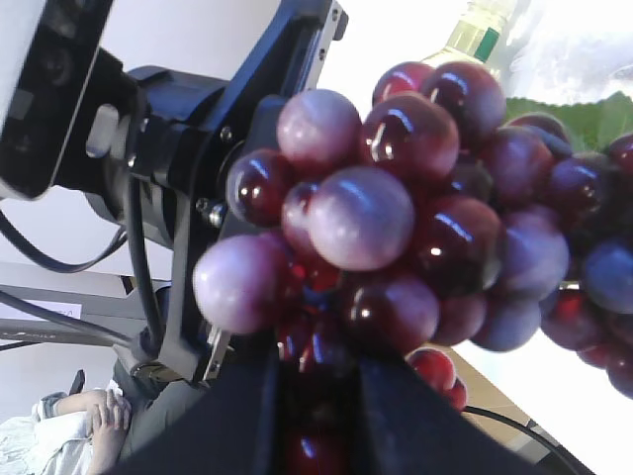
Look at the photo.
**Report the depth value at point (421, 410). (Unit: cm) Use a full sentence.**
The distance between the lens and point (421, 410) is 7.5 centimeters.

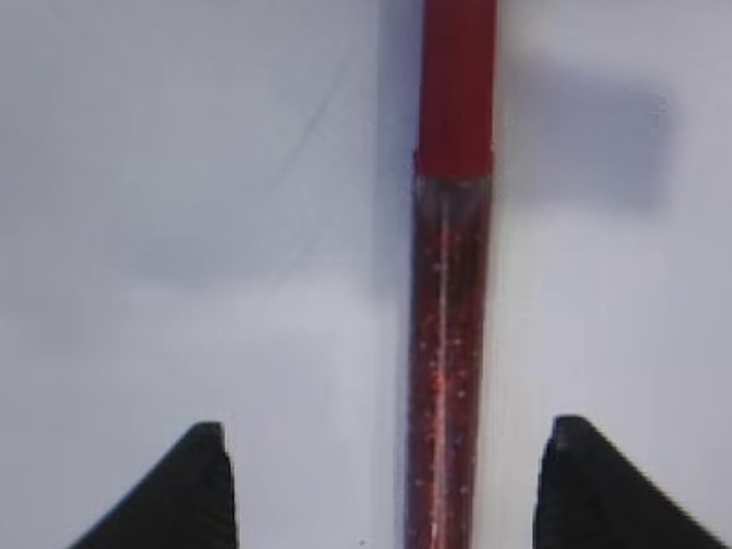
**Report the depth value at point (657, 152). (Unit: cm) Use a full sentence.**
The distance between the lens and point (657, 152) is 15.6 centimeters.

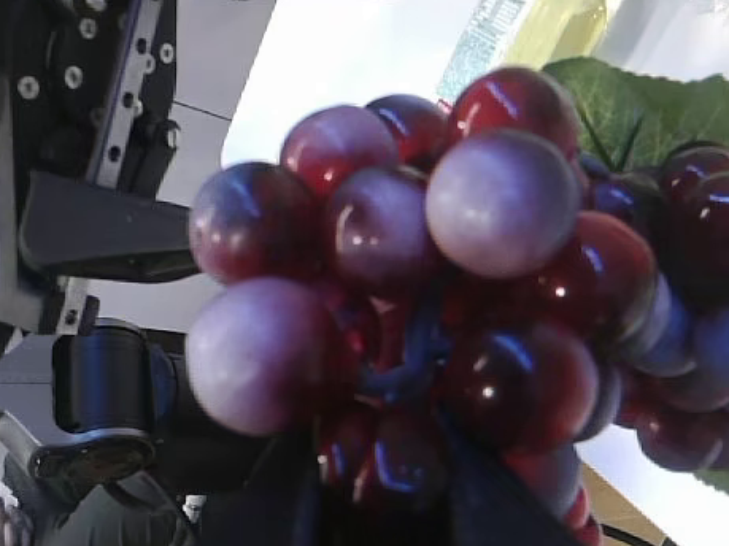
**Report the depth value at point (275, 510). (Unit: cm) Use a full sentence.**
The distance between the lens and point (275, 510) is 8.6 centimeters.

